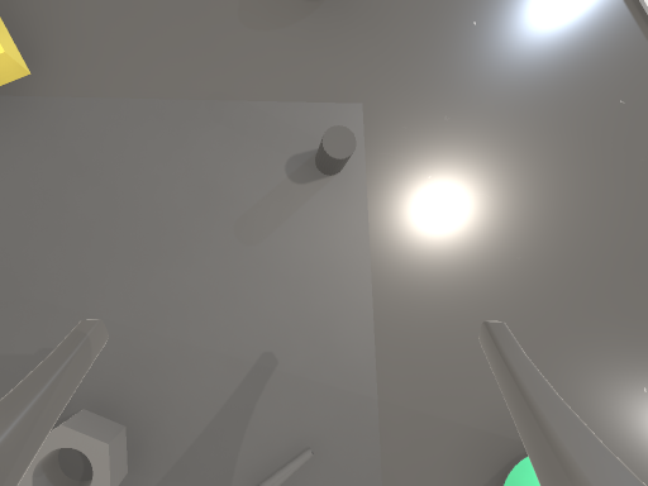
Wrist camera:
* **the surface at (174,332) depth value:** 20cm
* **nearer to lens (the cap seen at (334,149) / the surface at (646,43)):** the cap seen at (334,149)
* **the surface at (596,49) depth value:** 25cm
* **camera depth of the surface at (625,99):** 25cm
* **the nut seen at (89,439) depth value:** 17cm
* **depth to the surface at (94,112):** 20cm
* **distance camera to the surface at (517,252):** 23cm
